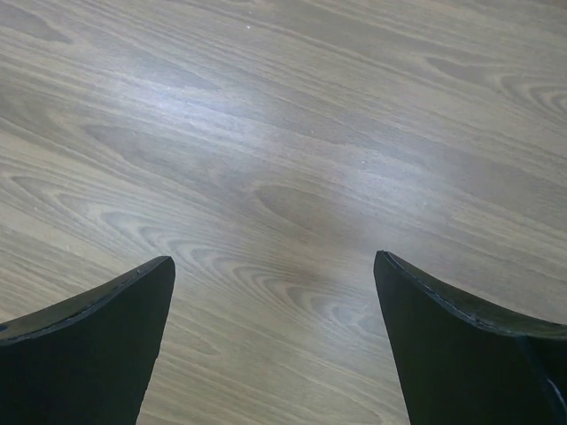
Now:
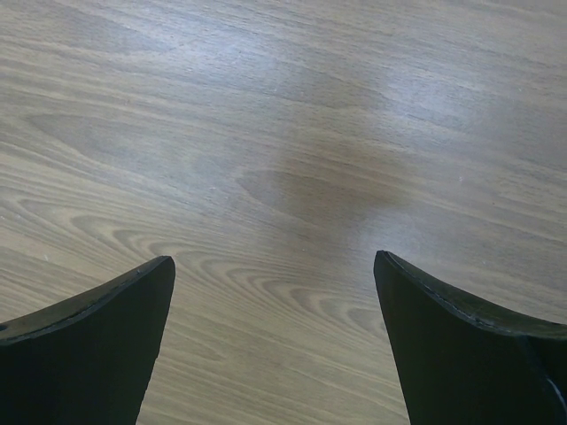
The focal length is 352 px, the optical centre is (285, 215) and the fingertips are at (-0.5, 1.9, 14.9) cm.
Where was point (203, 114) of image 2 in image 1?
[234, 138]
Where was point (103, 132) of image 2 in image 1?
[148, 144]
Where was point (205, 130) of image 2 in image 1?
[234, 150]
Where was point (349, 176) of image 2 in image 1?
[342, 195]
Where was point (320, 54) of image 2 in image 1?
[328, 105]
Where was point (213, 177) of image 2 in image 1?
[234, 187]
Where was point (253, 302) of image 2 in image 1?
[253, 298]
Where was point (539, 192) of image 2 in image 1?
[478, 217]
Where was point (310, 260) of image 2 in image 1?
[306, 262]
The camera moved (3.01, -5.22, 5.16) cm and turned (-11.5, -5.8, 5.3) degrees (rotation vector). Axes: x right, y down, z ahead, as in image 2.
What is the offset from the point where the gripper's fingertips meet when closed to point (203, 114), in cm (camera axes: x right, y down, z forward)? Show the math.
In image 1: (234, 138)
Lens distortion: small
Without the rotation = (234, 138) rotated by (11.5, 5.8, -5.3) degrees = (257, 65)
Disparity in x = 257 - 203 = 54 px
Pixels from centre = 257 - 285 = -28 px
Depth = (focal length * move right - pixels from centre * move ahead) / disparity = (352 * 3.01 - (-28) * 5.16) / 54 = (1059.52 - (-144.48)) / 54 = 1204 / 54 = 22.3 cm
Right of the camera = (x - centre x) * depth / focal length = (203 - 285) * 22.3 / 352 = -5.2 cm
Down from the camera = (y - centre y) * depth / focal length = (114 - 215) * 22.3 / 352 = -6.4 cm
From the fingertips = (right, down, depth) - fingertips = (-5.2, -6.4, 22.3) - (-0.5, 1.9, 14.9) = (-4.7, -8.3, 7.4) cm
Between the fingers? no
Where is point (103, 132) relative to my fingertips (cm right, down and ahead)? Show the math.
In image 1: (148, 144)
Lens distortion: small
Without the rotation = (148, 144) rotated by (11.5, 5.8, -5.3) degrees = (172, 82)
Disparity in x = 172 - 103 = 69 px
Pixels from centre = 172 - 285 = -113 px
Depth = (focal length * move right - pixels from centre * move ahead) / disparity = (352 * 3.01 - (-113) * 5.16) / 69 = (1059.52 - (-583.08)) / 69 = 1642.6 / 69 = 23.8 cm
Right of the camera: about -12.5 cm
Down from the camera: about -5.7 cm
From the fingertips = (right, down, depth) - fingertips = (-12.5, -5.7, 23.8) - (-0.5, 1.9, 14.9) = (-12.0, -7.6, 8.9) cm
Between the fingers? no
